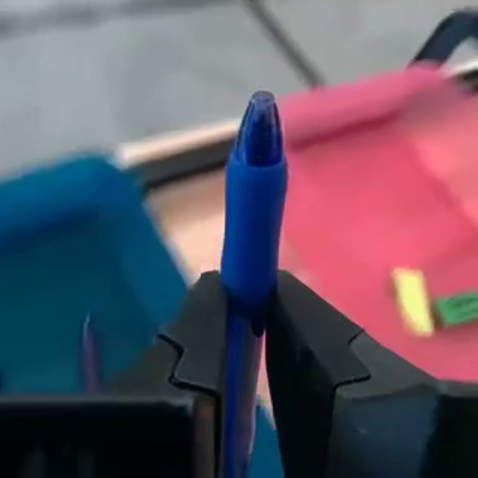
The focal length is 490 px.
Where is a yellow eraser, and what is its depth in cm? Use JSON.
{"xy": [412, 300], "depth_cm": 34.1}
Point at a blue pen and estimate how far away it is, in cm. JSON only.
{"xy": [253, 177], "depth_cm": 8.3}
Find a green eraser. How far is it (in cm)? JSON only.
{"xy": [460, 307], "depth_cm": 34.7}
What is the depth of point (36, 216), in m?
0.30
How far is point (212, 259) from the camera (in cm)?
33.8
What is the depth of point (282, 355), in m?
0.08
